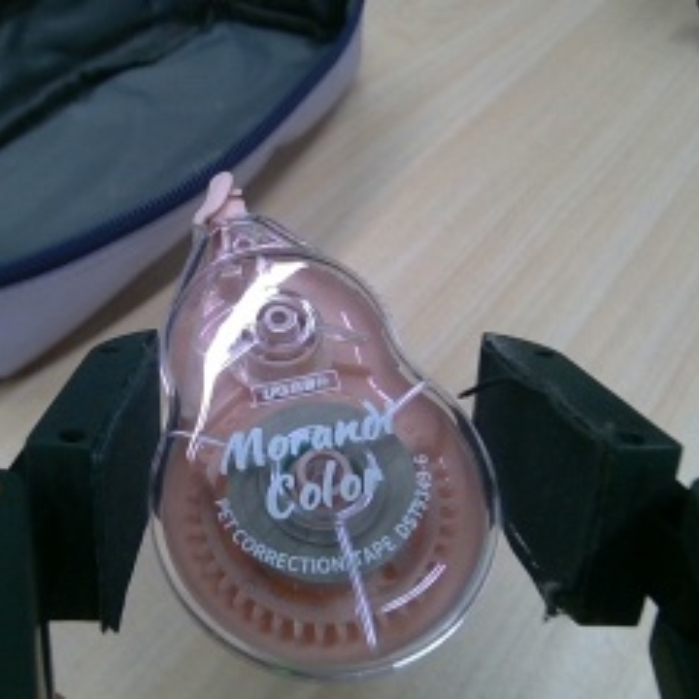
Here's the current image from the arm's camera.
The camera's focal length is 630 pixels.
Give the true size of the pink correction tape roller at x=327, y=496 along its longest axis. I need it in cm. 6.0 cm
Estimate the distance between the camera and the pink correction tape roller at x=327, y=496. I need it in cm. 7.9 cm
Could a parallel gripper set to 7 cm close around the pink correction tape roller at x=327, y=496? yep
